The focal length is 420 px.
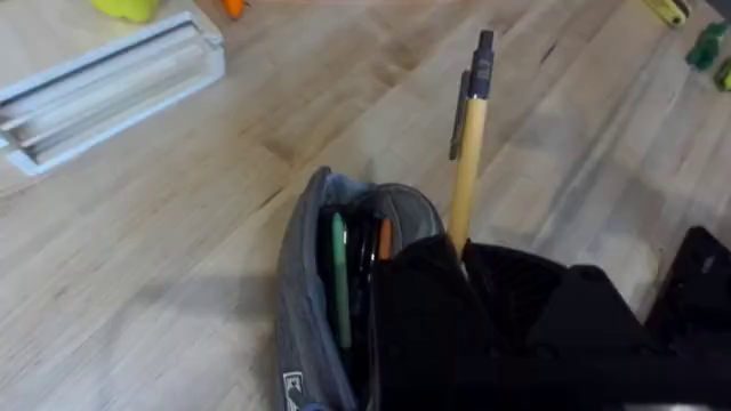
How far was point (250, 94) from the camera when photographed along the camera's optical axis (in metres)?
0.410

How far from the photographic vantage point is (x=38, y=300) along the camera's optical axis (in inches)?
12.56

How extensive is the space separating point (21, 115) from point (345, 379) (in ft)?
0.995

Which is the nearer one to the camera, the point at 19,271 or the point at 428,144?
the point at 19,271

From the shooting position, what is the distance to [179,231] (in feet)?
1.174

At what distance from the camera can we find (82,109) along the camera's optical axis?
349 millimetres

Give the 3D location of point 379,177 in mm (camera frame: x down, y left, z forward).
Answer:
(-33, -18, 419)

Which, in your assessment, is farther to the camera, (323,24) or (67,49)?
(323,24)

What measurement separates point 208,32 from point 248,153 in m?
0.113

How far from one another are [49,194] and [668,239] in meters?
0.641

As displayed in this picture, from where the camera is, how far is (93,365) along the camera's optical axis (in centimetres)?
31.6

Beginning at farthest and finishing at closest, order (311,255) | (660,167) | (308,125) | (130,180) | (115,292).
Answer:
(660,167)
(308,125)
(130,180)
(115,292)
(311,255)

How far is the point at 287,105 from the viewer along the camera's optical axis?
416mm

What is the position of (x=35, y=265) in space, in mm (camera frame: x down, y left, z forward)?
(43, 255, 325)

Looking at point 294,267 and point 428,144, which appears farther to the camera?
point 428,144

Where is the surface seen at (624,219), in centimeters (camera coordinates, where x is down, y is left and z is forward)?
(1.1, -30.6, 48.6)

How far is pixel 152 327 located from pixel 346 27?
0.355m

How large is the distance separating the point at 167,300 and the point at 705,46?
0.757 meters

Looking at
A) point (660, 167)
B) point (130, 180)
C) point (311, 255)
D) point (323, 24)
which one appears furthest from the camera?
point (660, 167)

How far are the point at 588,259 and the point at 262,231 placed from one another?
0.352 meters

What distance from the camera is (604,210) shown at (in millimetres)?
483

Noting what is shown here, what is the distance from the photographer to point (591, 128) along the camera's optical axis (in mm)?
509

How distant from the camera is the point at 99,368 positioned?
317mm
